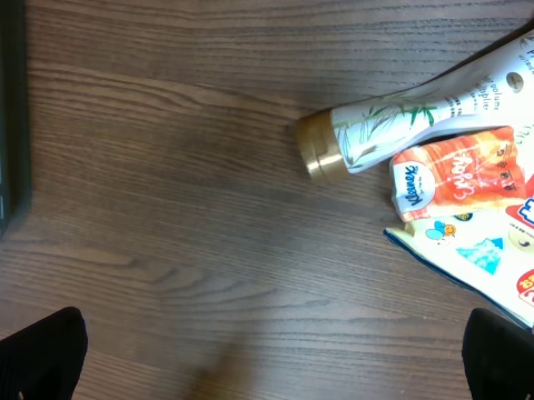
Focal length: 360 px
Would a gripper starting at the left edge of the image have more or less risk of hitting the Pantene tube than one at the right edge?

less

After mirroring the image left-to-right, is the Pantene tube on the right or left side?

left

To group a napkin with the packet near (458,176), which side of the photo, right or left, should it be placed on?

right

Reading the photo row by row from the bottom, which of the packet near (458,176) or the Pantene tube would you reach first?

the packet

